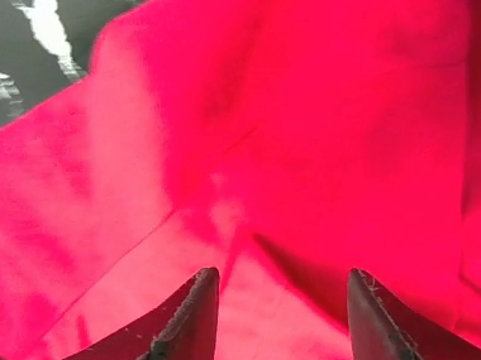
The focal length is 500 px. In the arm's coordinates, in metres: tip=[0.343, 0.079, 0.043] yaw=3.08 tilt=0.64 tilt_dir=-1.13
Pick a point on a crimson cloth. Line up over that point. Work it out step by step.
Crimson cloth: at (376, 91)
Where the gripper would land: (297, 262)
Offset right in the picture ≈ 0.024 m
Offset up in the picture ≈ 0.055 m
Picture right, in the arm's axes = (cos(yaw), sin(yaw)) = (cos(3.08), sin(3.08)) = (-0.998, 0.062)
Picture up, in the arm's axes = (-sin(yaw), cos(yaw)) = (-0.062, -0.998)
Move = offset right * picture right + offset up * picture up = 0.024 * (-0.998, 0.062) + 0.055 * (-0.062, -0.998) = (-0.027, -0.053) m
Goal = tip + move = (0.343, 0.079) + (-0.027, -0.053) = (0.316, 0.026) m
Distance to move = sqrt((-0.027)^2 + (-0.053)^2) = 0.059 m
Already lined up (within 0.02 m)? 0.059 >= 0.02, so no
